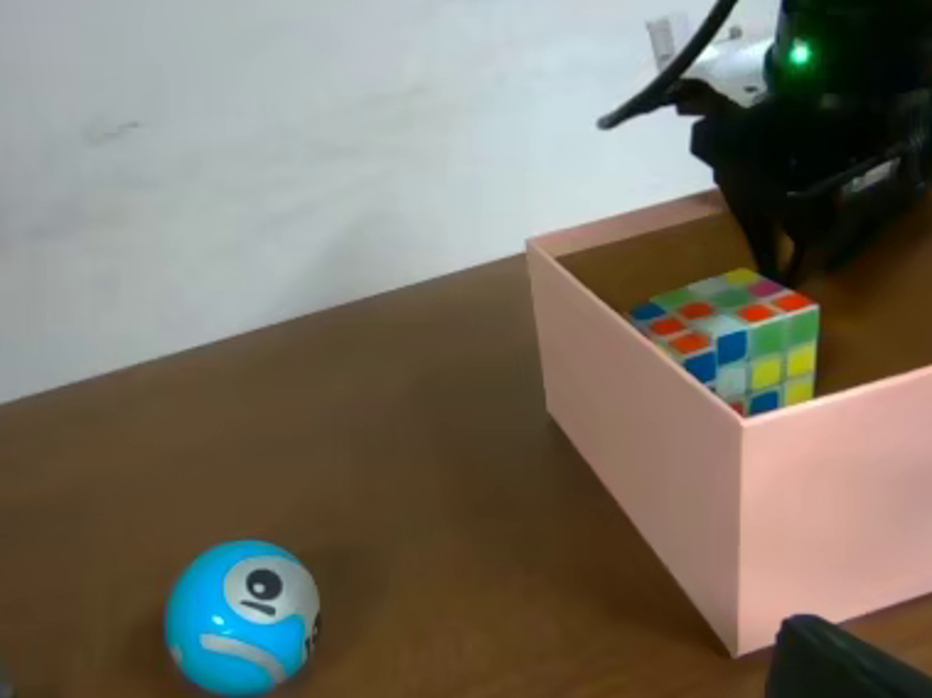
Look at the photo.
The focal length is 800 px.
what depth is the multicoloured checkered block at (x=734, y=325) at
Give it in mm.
367
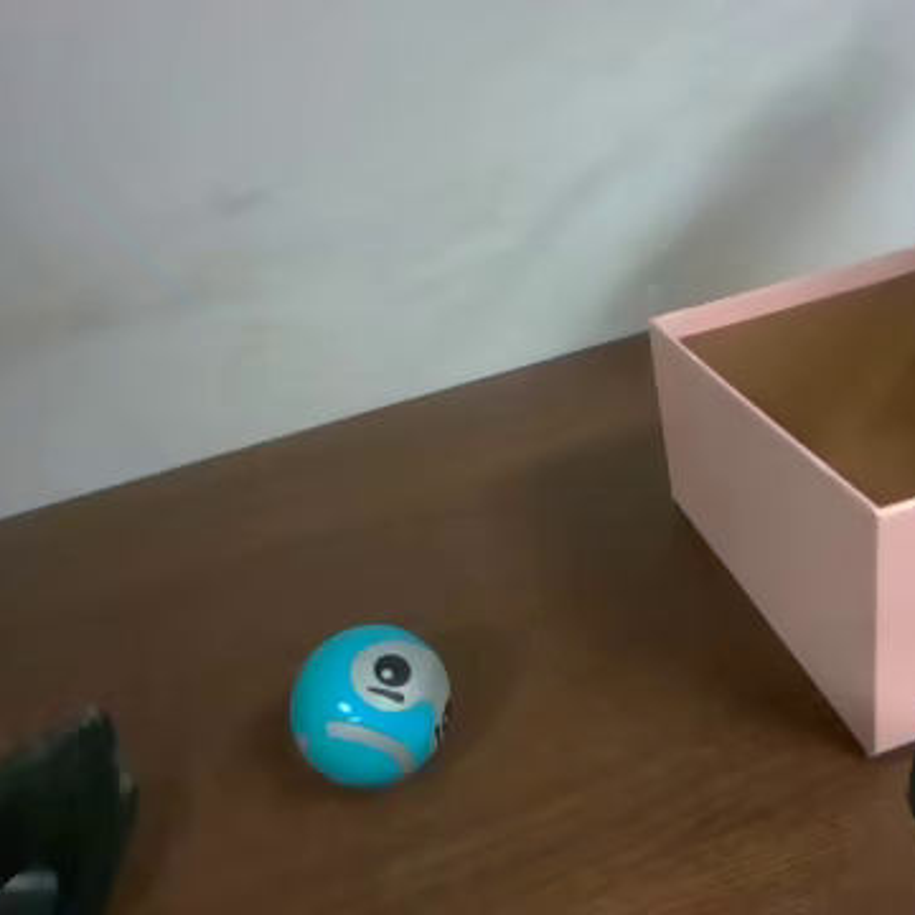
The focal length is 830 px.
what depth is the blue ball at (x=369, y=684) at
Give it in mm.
288
